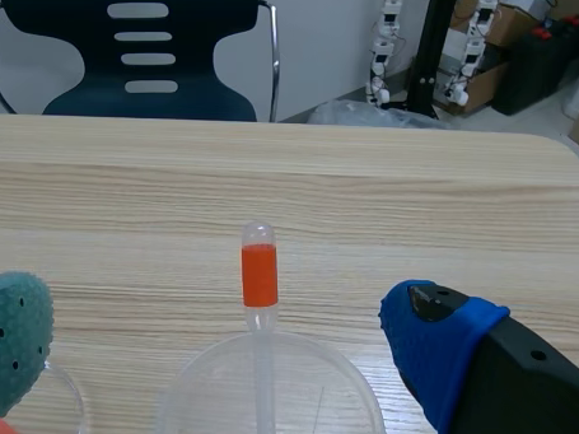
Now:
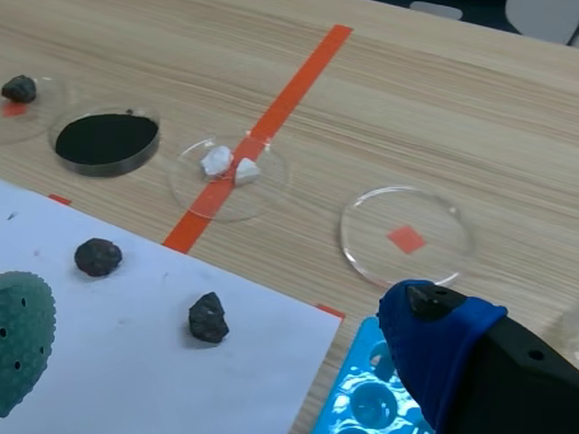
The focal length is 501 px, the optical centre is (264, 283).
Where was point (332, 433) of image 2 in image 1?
out of view
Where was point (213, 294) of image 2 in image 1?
out of view
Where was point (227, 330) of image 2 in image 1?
out of view
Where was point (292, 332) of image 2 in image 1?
out of view
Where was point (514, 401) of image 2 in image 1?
on the gripper
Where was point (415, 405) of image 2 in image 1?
out of view
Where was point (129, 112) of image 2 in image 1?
out of view
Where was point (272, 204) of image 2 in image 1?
out of view
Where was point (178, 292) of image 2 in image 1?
out of view
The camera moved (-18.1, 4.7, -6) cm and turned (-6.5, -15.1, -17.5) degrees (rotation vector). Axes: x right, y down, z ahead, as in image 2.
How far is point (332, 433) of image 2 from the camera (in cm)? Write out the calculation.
Same point in image 1: out of view, so can't triangulate
Depth ≈ 20.2 cm
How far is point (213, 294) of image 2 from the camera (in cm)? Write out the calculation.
Same point in image 1: out of view, so can't triangulate
Depth ≈ 30.8 cm
